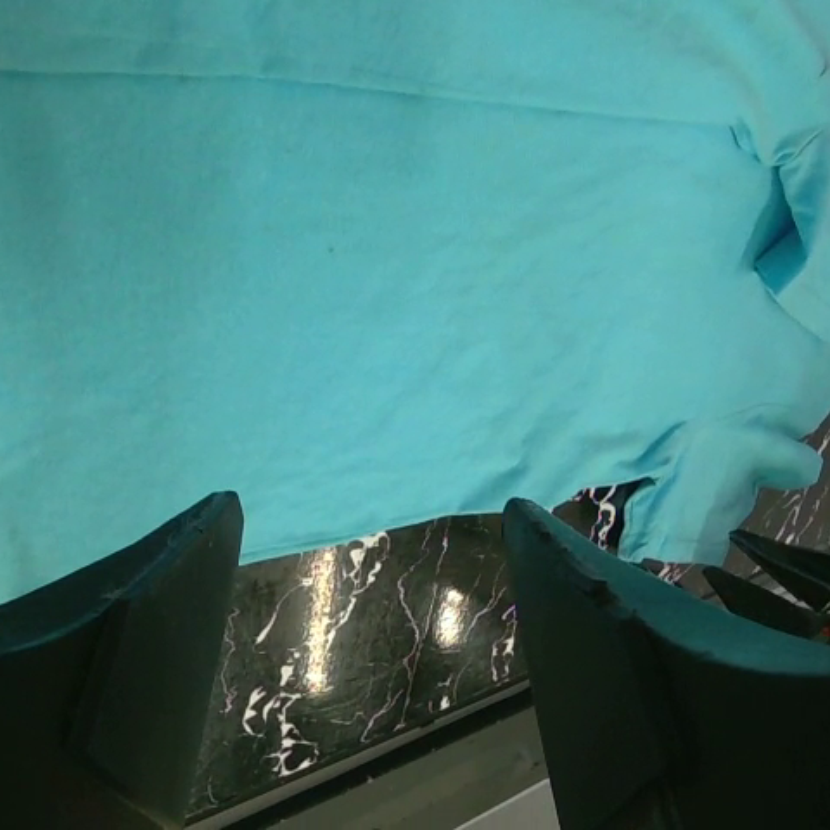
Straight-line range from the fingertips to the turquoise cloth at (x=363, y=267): 12.6 cm.
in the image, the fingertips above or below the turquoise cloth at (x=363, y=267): Below.
